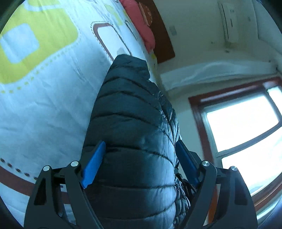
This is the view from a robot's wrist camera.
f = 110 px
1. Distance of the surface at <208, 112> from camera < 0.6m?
no
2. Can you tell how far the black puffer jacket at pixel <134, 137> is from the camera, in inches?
The depth is 4.7in.
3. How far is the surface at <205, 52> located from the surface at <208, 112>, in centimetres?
Around 119.3cm, point to point.
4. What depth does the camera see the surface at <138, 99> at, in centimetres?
The surface at <138, 99> sits about 16.1cm away.
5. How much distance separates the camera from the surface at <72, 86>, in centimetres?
15.8cm.
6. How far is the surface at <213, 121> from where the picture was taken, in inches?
Somewhere near 36.9in.
